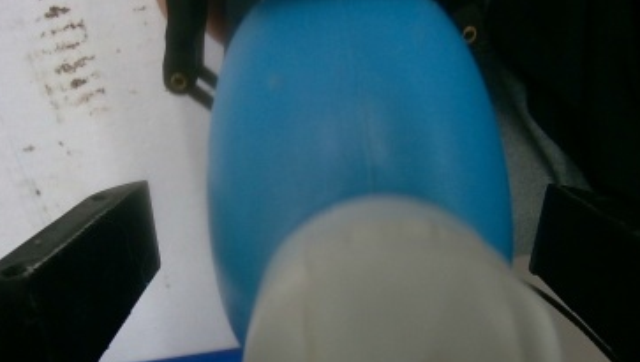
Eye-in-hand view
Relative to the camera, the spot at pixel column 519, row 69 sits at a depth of 13.9 in.
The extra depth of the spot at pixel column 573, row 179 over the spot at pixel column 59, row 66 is 4.6 in.
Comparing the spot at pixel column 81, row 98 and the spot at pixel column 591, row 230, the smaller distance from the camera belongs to the spot at pixel column 591, row 230.
